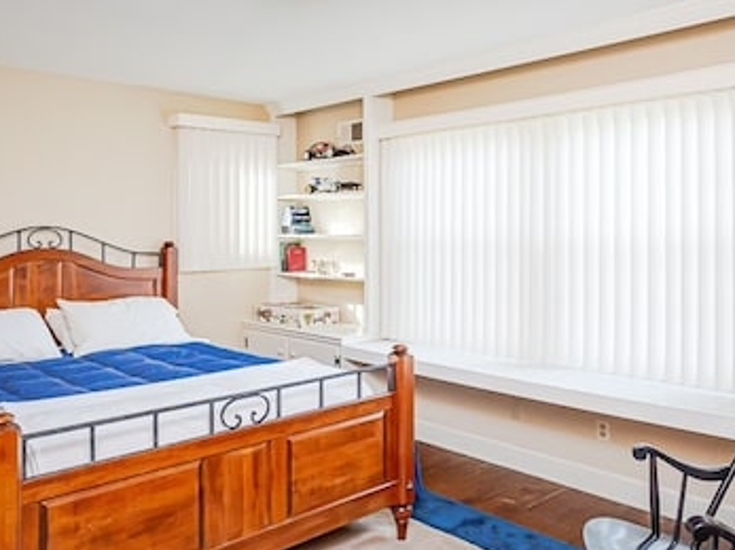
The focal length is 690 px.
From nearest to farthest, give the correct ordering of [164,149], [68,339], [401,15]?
[401,15] → [68,339] → [164,149]

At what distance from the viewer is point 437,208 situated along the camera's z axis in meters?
4.44

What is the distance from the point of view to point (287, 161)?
550 cm

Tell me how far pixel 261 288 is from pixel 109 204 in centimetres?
138

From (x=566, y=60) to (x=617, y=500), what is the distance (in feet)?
7.74

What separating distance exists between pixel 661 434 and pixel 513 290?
1.12 m

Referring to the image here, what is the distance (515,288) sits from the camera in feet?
13.4

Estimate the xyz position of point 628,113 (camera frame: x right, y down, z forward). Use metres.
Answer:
(1.33, -0.83, 3.48)

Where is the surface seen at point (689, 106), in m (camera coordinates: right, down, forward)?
(1.53, -0.80, 3.25)

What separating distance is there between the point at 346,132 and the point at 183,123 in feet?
3.90

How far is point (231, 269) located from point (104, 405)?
2.55m

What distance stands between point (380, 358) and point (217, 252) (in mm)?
1561

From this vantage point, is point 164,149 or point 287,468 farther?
point 164,149

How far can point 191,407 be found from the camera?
8.67 ft

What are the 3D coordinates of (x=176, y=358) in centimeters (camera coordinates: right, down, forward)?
(-106, 46, 381)

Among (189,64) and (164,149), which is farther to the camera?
(164,149)

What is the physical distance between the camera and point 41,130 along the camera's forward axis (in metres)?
4.30

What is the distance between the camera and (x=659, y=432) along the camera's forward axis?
11.4ft

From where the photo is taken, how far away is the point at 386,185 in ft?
15.4

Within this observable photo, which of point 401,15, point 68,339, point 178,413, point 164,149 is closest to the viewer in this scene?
point 178,413

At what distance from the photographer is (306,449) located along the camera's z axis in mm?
2849

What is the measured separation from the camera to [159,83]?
4.62m

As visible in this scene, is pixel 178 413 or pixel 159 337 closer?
pixel 178 413
